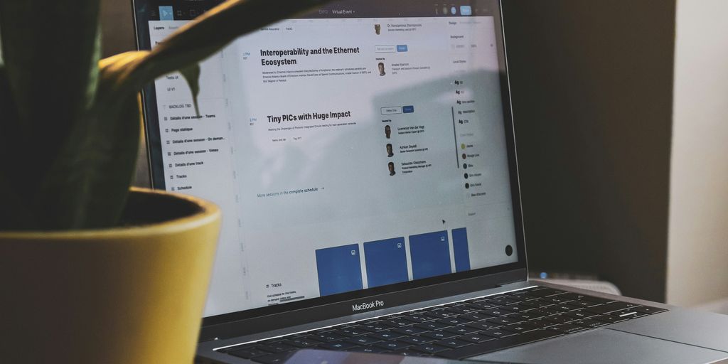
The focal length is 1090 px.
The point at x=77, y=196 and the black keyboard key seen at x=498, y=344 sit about 33 centimetres from each other.
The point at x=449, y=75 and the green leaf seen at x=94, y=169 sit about 43 centimetres from each other.
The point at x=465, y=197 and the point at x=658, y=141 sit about 21 centimetres from each other.
